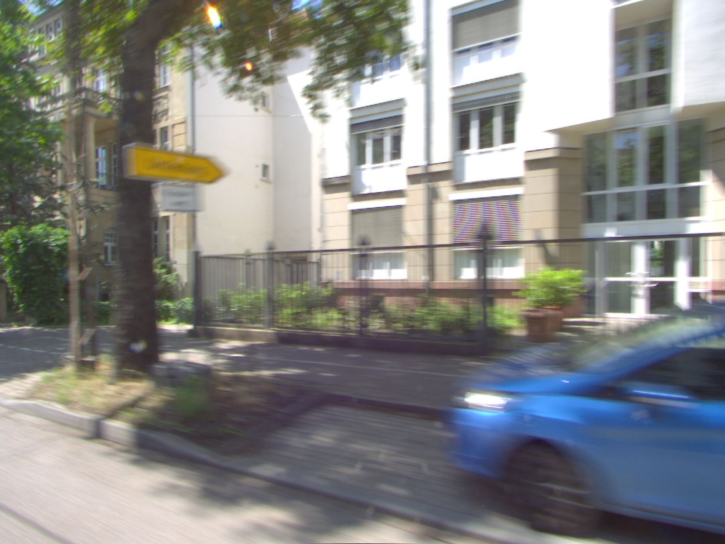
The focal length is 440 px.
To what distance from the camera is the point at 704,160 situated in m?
13.7

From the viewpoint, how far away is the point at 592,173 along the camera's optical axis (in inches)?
530

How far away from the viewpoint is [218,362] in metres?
7.76

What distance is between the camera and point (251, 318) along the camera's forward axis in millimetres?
11179

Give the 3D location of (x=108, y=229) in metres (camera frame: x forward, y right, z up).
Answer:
(21.78, -12.44, 1.99)

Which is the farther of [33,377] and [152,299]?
[33,377]

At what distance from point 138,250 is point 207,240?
1581cm

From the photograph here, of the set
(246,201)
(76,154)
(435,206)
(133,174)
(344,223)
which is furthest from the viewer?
(246,201)

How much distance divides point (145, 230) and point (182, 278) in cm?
1526

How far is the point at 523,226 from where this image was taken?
1317 cm

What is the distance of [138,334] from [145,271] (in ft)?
2.71

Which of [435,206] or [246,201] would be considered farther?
[246,201]

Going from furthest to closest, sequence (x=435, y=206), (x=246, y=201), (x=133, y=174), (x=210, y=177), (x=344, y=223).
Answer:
(x=246, y=201), (x=344, y=223), (x=435, y=206), (x=210, y=177), (x=133, y=174)

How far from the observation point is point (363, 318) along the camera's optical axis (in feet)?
29.8

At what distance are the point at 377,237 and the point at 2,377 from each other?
427 inches

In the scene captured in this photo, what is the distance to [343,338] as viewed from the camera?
917 centimetres

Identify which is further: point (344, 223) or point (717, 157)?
point (344, 223)

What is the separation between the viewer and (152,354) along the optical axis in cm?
600

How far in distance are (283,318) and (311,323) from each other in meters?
2.05

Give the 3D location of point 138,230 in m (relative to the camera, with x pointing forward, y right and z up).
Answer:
(6.04, -3.04, 0.54)

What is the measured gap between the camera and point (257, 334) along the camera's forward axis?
10288 mm

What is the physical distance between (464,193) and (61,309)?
14093 millimetres

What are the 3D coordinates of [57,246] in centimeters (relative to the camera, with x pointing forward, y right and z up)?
(1473, -1011, 80)
